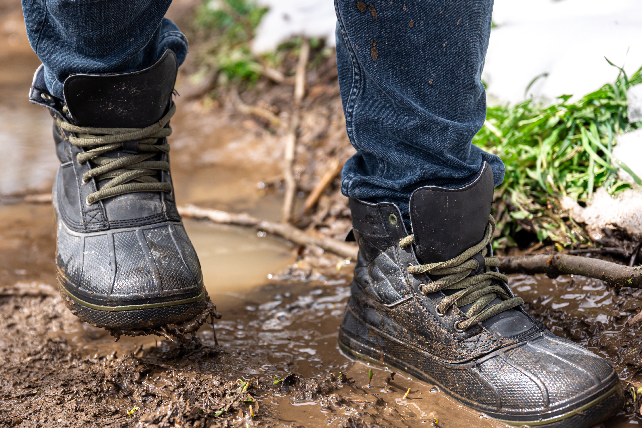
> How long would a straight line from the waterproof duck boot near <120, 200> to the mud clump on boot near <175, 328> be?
My estimate is 11.5 cm.
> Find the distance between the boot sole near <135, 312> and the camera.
It's about 48.2 cm away.
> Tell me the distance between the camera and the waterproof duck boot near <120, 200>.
51.8 cm or so.
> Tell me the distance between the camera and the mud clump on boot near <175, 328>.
The depth is 49.4 cm.
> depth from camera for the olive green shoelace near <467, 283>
Somewhere near 48.3 cm.
